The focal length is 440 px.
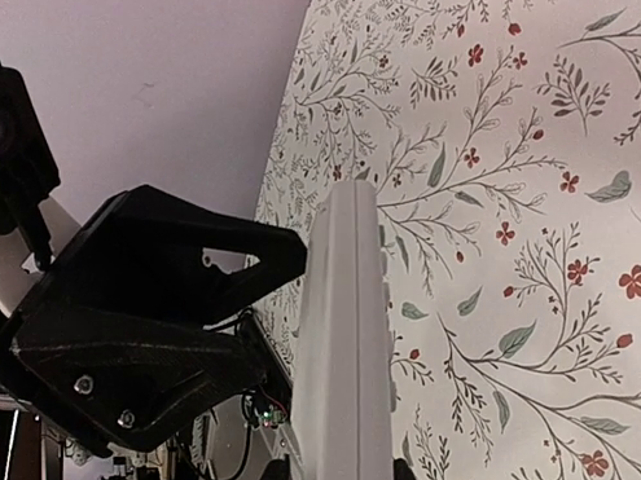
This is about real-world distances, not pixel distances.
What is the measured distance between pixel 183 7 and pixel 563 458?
69.9 centimetres

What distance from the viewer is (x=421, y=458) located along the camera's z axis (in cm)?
29.8

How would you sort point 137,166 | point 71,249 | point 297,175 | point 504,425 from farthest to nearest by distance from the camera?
point 137,166
point 297,175
point 504,425
point 71,249

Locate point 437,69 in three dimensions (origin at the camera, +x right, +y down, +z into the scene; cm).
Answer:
(9.3, -13.8, 33.0)

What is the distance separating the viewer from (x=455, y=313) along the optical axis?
0.951 ft

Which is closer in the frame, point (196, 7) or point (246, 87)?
point (196, 7)

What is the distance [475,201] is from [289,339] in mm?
324

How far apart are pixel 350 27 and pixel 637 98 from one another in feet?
1.195

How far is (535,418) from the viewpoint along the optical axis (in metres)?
0.218

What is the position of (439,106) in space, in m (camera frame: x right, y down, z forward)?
(0.092, -0.104, 0.325)

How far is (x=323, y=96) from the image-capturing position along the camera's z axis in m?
0.519

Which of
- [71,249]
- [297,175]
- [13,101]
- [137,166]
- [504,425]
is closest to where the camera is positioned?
[13,101]

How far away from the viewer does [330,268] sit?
0.106m

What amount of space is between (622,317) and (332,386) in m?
0.177

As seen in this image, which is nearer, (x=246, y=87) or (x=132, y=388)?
(x=132, y=388)

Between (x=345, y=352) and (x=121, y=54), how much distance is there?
64.8cm

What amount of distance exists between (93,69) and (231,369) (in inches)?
24.57

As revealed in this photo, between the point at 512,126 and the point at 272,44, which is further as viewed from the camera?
the point at 272,44

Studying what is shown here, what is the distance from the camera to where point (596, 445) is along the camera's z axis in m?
0.180

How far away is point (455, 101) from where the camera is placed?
30.9 cm

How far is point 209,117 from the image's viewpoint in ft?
2.179

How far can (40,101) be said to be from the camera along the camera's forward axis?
0.551 metres

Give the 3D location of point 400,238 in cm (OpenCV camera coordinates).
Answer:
(6.5, -0.1, 35.5)
